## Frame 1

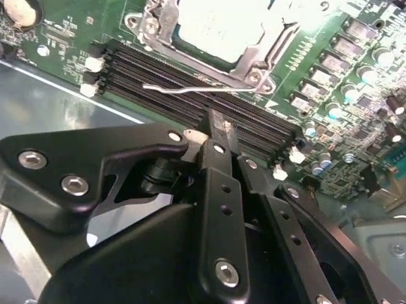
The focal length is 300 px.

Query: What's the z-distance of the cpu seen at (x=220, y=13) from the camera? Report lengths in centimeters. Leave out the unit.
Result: 16.2
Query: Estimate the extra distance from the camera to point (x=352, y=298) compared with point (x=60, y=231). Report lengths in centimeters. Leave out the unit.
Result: 2.1
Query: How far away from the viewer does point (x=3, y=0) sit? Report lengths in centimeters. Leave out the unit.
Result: 18.1
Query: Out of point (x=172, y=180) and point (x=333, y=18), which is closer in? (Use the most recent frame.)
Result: point (x=172, y=180)
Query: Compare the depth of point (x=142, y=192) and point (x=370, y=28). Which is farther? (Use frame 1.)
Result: point (x=370, y=28)
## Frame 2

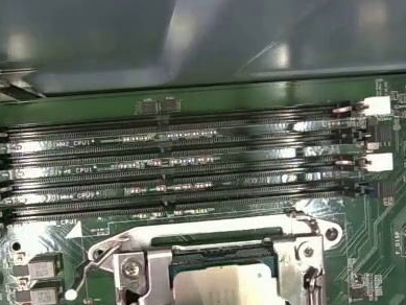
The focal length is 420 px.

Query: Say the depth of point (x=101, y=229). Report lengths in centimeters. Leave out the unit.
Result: 16.1
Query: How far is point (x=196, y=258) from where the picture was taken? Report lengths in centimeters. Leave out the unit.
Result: 16.2
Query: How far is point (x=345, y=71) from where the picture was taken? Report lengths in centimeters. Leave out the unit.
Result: 16.8
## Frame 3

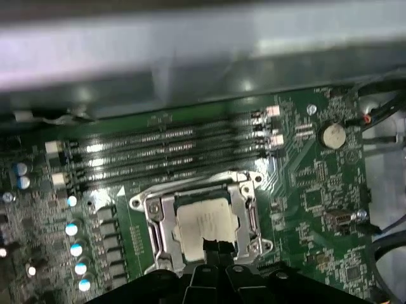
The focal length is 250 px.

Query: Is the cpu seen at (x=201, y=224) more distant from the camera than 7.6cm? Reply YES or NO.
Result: YES
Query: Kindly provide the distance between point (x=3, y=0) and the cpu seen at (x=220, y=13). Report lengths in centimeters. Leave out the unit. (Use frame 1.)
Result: 13.9
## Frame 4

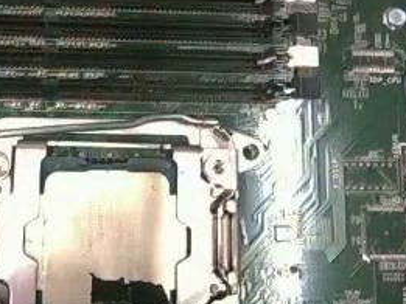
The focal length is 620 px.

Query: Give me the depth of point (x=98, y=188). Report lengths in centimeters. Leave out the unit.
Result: 19.2
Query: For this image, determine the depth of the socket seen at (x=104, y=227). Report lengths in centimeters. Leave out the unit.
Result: 19.2
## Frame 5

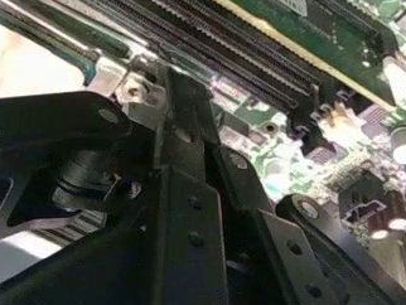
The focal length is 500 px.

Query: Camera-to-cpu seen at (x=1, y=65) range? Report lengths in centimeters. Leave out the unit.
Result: 15.4
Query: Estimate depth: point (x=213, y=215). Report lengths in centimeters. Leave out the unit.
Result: 9.5
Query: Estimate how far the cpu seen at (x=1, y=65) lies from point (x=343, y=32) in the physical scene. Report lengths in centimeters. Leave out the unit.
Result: 10.3
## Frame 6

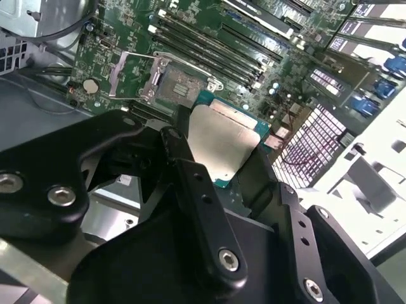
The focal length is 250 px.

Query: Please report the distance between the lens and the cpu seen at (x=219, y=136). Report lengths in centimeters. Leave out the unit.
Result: 14.8
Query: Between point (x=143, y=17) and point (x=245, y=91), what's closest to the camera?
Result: point (x=143, y=17)
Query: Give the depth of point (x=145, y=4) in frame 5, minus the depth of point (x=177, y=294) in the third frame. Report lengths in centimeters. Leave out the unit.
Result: 3.9
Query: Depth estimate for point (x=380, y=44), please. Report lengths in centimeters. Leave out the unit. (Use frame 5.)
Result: 13.1
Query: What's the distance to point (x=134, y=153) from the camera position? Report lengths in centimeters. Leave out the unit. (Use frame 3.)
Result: 18.2
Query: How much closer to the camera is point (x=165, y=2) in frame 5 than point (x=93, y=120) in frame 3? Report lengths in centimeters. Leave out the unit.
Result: 3.9
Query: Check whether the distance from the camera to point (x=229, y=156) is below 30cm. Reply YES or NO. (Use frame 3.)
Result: YES
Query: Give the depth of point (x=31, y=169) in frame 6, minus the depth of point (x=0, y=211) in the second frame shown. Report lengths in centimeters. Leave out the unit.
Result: -8.5
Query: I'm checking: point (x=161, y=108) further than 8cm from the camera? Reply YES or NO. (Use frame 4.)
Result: YES
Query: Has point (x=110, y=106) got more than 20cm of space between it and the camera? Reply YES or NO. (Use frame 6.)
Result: YES
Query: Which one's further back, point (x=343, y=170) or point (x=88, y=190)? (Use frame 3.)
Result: point (x=343, y=170)
